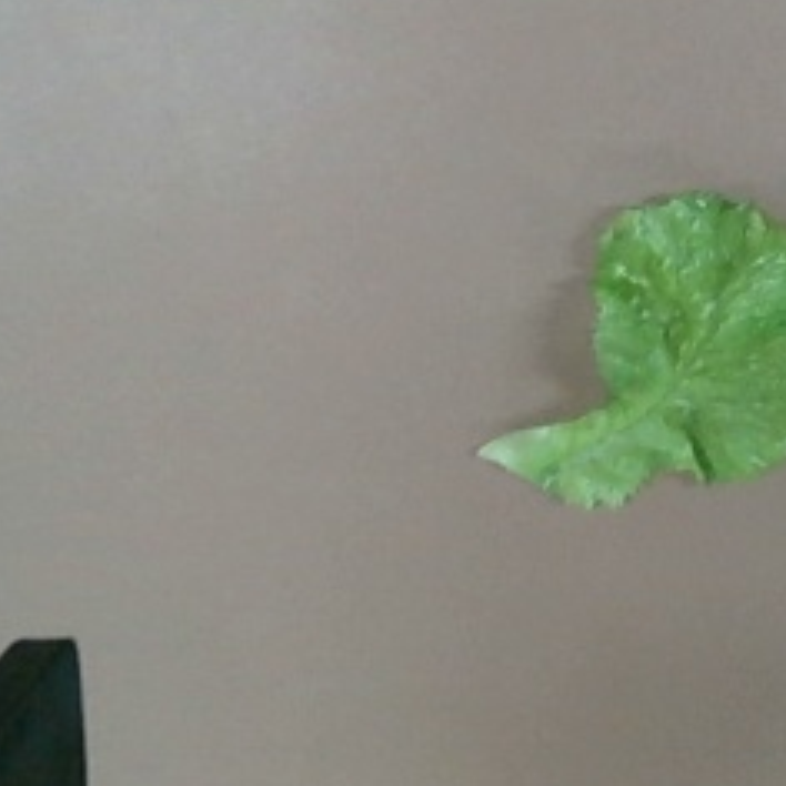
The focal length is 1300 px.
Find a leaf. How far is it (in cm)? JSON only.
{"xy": [714, 298], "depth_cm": 56.5}
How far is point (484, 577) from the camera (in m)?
0.583
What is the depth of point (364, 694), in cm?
58.7
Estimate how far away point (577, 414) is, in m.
0.576
